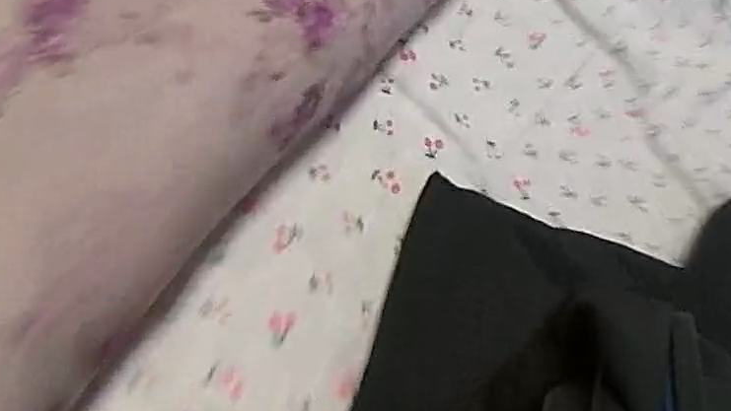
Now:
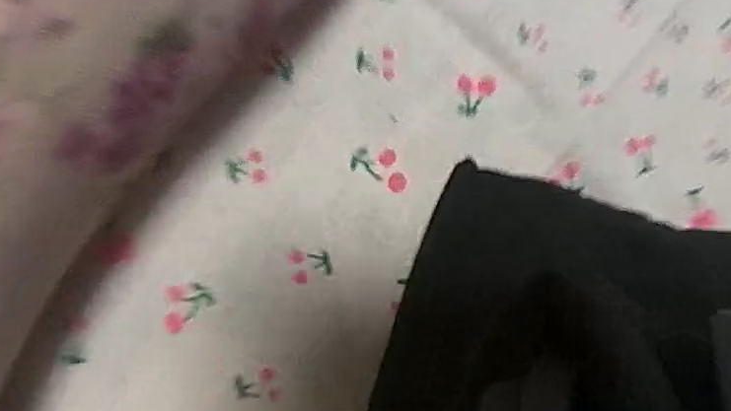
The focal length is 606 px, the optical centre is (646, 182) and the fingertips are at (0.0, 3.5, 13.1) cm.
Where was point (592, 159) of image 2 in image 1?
[494, 189]
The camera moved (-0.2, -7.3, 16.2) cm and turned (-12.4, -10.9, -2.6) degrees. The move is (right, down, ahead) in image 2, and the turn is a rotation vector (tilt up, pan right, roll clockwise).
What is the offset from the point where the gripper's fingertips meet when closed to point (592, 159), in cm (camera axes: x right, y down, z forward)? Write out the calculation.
In image 1: (494, 189)
Lens distortion: small
With the camera's turn undone = (494, 189) rotated by (12.4, 10.9, 2.6) degrees = (614, 53)
Parallax in y = 53 - 159 = -106 px
Pixels from centre = 53 - 182 = -129 px
Depth = (focal length * move down - pixels from centre * move ahead) / parallax = (606 * (-7.3) - (-129) * 16.2) / (-106) = (-4423.8 - (-2089.8)) / (-106) = -2334 / (-106) = 22.0 cm
Right of the camera = (x - centre x) * depth / focal length = (592 - 646) * 22.0 / 606 = -2.0 cm
Down from the camera = (y - centre y) * depth / focal length = (159 - 182) * 22.0 / 606 = -0.8 cm
From the fingertips = (right, down, depth) - fingertips = (-2.0, -0.8, 22.0) - (0.0, 3.5, 13.1) = (-2.0, -4.3, 8.9) cm
Would the fingertips close on that exact spot? no
